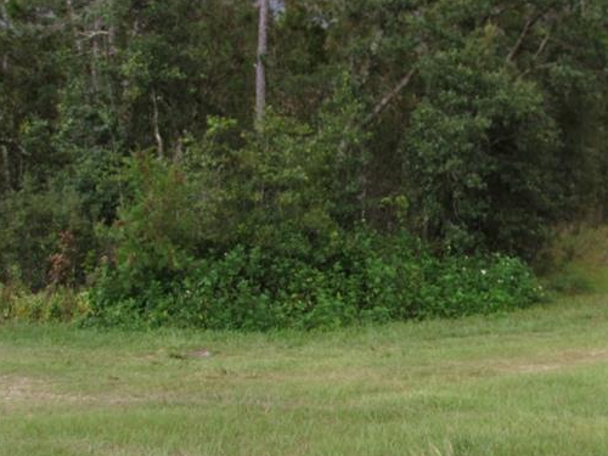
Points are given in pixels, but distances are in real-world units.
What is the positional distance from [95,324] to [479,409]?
7.59 meters

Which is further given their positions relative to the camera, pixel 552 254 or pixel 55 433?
pixel 552 254

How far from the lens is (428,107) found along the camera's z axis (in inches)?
570

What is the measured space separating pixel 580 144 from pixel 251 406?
14084 millimetres

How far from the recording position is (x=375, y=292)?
12988mm

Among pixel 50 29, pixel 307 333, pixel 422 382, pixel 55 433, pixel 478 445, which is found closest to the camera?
pixel 478 445

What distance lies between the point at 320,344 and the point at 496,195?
690 cm

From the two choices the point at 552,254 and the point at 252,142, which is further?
the point at 552,254

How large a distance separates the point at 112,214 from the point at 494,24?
8.62 metres

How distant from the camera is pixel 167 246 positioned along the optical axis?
488 inches

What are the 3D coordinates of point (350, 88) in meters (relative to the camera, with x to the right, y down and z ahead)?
(1.00, -2.93, 15.52)

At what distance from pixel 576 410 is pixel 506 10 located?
468 inches

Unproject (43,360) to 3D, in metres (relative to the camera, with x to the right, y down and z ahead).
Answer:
(-2.96, 1.51, 9.16)

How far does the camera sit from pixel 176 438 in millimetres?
5263

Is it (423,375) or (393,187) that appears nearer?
(423,375)

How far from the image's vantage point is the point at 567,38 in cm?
1564

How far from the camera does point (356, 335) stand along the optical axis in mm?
11366

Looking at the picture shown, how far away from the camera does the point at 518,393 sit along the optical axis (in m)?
6.46

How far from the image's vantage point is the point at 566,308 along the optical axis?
13497 millimetres

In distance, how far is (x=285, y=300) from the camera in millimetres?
12429

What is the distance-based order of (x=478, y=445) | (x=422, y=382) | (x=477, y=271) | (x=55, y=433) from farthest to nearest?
(x=477, y=271), (x=422, y=382), (x=55, y=433), (x=478, y=445)

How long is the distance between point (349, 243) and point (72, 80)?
6.76 meters

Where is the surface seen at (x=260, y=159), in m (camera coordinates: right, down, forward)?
(-0.71, -1.19, 13.09)
